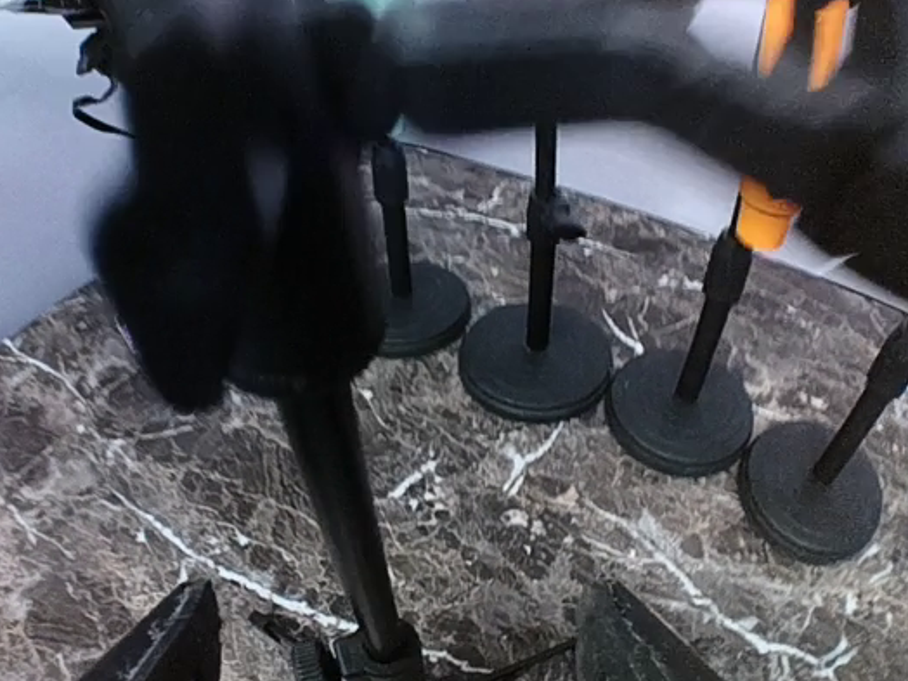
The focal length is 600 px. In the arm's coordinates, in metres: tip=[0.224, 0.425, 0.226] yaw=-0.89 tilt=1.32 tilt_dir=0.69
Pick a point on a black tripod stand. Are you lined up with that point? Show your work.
Black tripod stand: pixel (335, 468)
Going straight down, the gripper lands: below the image
Gap right in the image ≈ -0.009 m
Gap up in the image ≈ 0.015 m
Image right, in the arm's axes = (cos(yaw), sin(yaw)) = (cos(-0.89), sin(-0.89)) = (0.629, -0.777)
Image up, in the arm's axes = (-sin(yaw), cos(yaw)) = (0.777, 0.629)
Move = gap right * image right + gap up * image up = -0.009 * (0.629, -0.777) + 0.015 * (0.777, 0.629) = (0.006, 0.016) m
Target = tip + move = (0.224, 0.425) + (0.006, 0.016) = (0.230, 0.441) m
Distance to move = sqrt(0.006^2 + 0.016^2) = 0.017 m
Lined up (within 0.02 m)? 0.017 < 0.02, so yes
